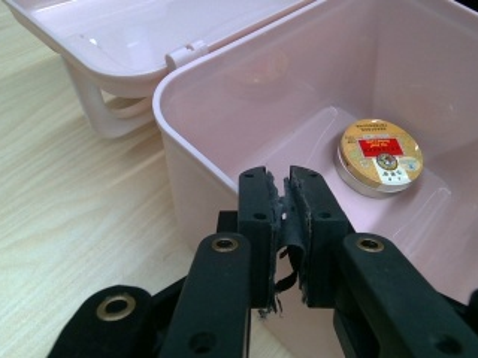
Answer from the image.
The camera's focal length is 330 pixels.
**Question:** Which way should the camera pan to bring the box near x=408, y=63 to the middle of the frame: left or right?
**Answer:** right

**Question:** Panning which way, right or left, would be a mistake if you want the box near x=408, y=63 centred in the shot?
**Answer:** left

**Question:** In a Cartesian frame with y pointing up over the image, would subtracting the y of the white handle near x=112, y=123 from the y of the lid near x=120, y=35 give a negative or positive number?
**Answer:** positive

